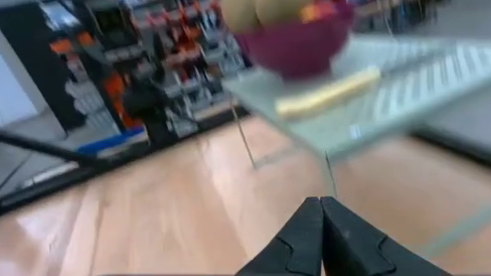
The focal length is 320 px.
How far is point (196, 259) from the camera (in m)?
0.388
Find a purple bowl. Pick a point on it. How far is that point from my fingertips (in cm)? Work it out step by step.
Where the fingertips would meet: at (318, 208), depth ≈ 10.9 cm
Purple bowl: at (292, 49), depth ≈ 33.5 cm
Ahead = object depth - fingertip depth = 33.5 - 10.9 = 22.6 cm
Right of the fingertips ≈ -0.5 cm
Down from the fingertips ≈ -12.9 cm
Distance = √(ahead² + right² + down²) = √(22.6² + (-0.5)² + (-12.9)²) = 26.0 cm
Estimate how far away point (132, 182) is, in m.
0.628
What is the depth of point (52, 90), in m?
3.924
